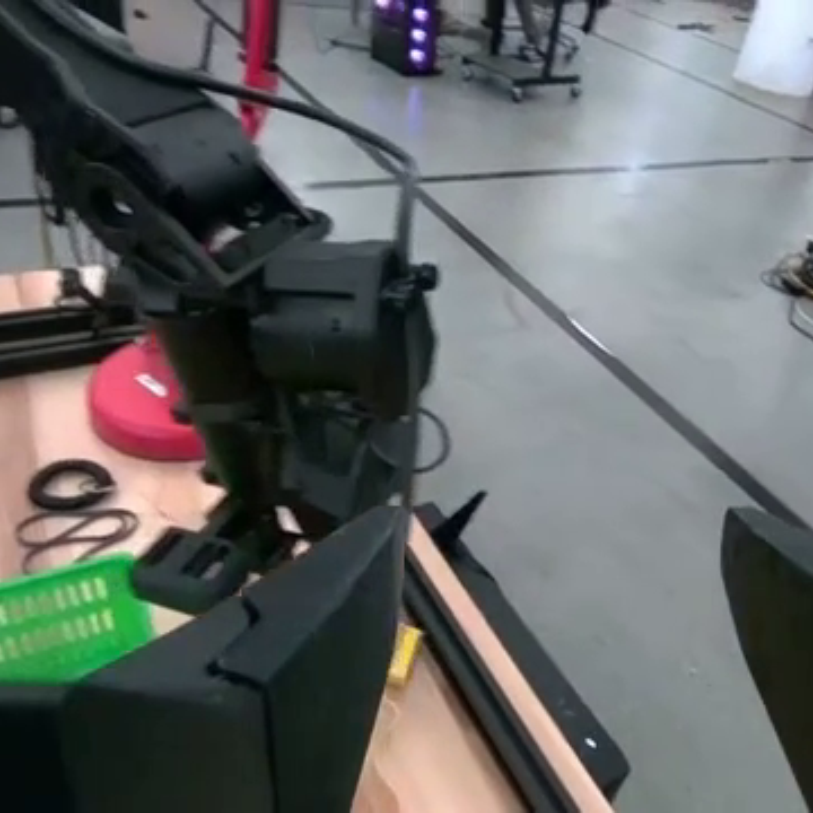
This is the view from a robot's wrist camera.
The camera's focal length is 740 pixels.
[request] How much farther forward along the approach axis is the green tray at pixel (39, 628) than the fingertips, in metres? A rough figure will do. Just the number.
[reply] 0.25
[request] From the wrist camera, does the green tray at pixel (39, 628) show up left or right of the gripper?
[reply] left
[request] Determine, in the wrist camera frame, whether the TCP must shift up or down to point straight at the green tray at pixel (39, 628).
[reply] down
